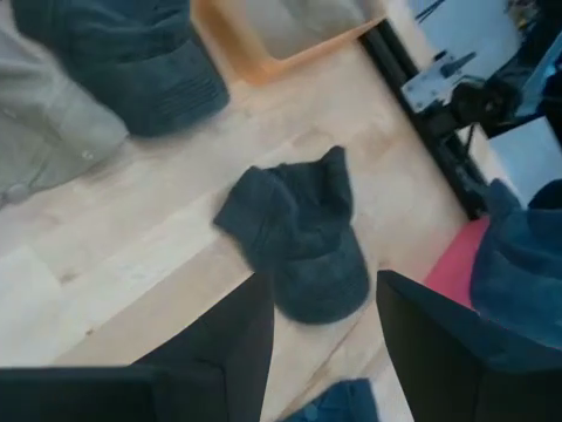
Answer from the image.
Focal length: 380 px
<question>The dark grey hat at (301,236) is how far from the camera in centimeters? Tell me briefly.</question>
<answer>39.8 cm or so.</answer>
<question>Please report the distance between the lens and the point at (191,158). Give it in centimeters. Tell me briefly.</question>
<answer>Looks like 41.6 cm.</answer>
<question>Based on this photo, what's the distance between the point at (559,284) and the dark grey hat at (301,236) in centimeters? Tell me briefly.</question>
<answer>Just about 29.0 cm.</answer>
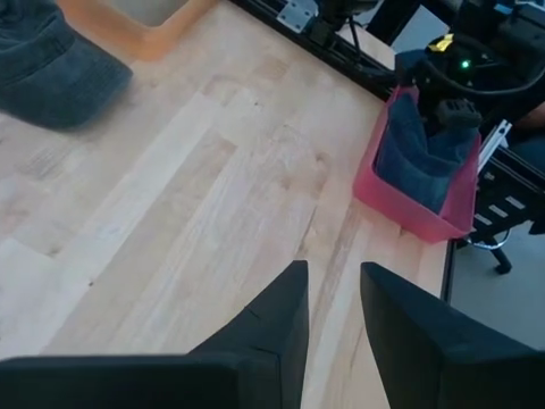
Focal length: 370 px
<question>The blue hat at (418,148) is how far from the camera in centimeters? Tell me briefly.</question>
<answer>56.4 cm or so.</answer>
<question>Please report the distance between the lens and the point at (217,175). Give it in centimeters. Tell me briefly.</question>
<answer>Looks like 50.1 cm.</answer>
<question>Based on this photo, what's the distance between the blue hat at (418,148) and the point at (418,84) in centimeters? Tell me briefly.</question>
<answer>Just about 10.0 cm.</answer>
